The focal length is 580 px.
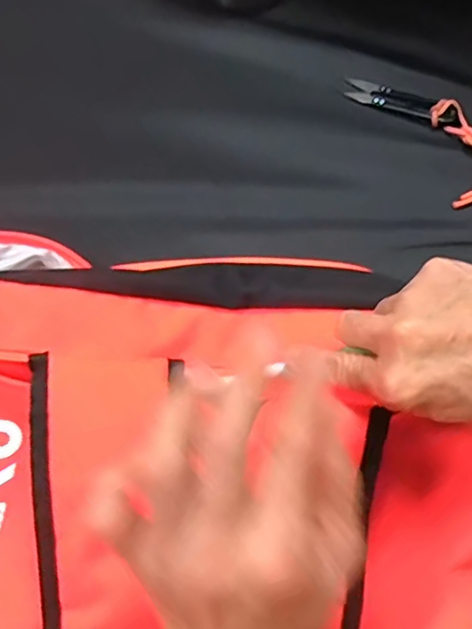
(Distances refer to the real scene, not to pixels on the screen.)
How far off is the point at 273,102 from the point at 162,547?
1.254 ft

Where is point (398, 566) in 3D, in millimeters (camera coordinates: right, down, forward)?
(91, 141, 322)

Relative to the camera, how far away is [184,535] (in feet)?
0.68

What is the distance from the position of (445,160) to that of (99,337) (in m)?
0.29

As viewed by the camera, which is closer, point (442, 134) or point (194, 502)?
point (194, 502)

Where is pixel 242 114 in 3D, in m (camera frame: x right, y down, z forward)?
(0.006, -0.169, 0.489)

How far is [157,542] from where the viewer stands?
0.21m

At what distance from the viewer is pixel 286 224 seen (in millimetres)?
450

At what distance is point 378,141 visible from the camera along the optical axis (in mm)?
461

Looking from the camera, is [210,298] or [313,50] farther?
[313,50]

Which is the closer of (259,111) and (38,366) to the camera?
(38,366)

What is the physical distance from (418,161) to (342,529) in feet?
1.03

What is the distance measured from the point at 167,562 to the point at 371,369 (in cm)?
13.1

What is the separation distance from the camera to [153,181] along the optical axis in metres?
0.47

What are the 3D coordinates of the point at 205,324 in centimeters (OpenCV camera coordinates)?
(-1.8, 0.6, 36.6)

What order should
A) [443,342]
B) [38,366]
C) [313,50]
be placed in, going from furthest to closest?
[313,50] → [38,366] → [443,342]

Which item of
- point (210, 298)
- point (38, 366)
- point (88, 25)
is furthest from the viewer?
point (88, 25)

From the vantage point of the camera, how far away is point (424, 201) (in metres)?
0.44

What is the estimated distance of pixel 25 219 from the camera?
45.3 cm

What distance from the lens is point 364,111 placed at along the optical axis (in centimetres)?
47.1

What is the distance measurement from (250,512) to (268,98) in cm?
37.7

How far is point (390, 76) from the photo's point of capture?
1.577ft

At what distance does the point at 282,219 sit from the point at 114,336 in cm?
16.9
